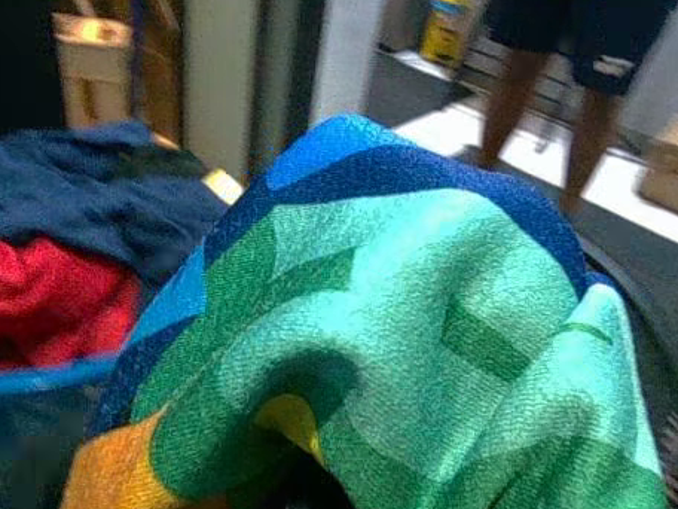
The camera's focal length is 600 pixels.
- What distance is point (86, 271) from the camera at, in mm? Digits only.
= 449
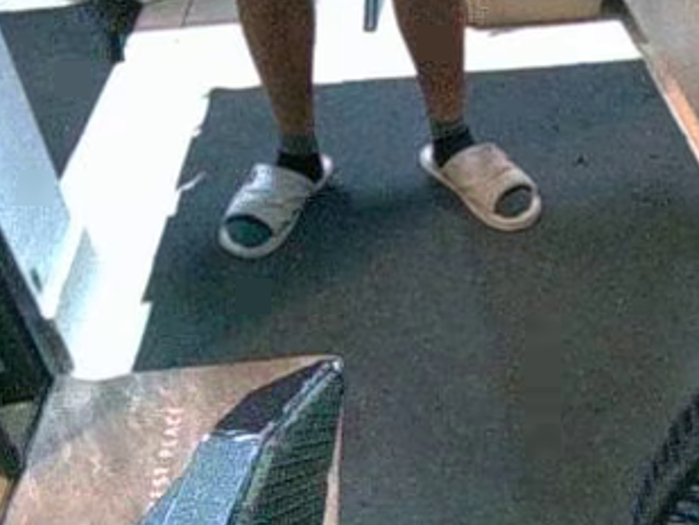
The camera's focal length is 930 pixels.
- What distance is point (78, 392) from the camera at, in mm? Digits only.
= 1193
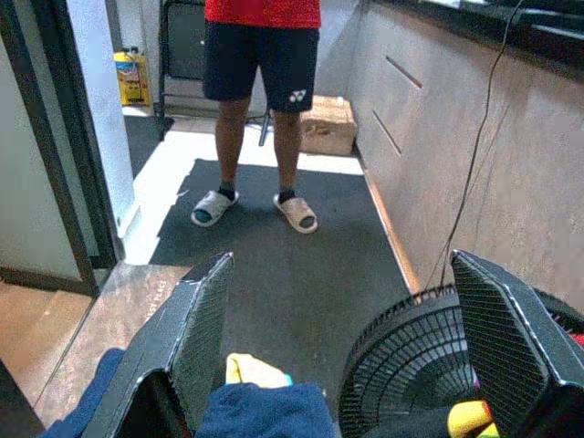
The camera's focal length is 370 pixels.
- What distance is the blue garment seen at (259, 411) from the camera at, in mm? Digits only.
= 341
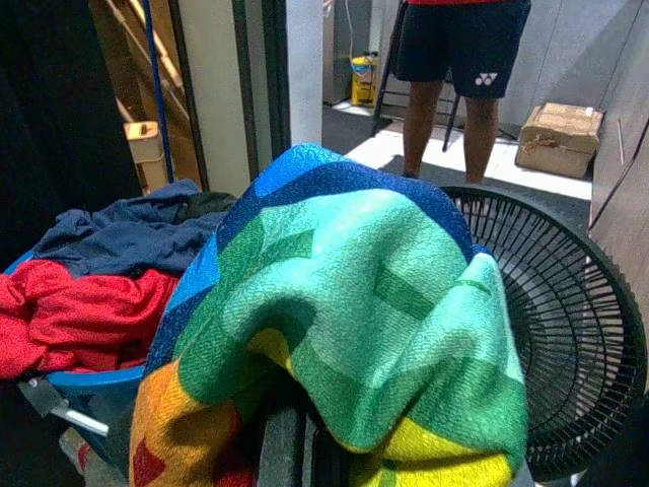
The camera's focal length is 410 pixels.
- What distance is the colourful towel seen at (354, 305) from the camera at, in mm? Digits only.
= 63
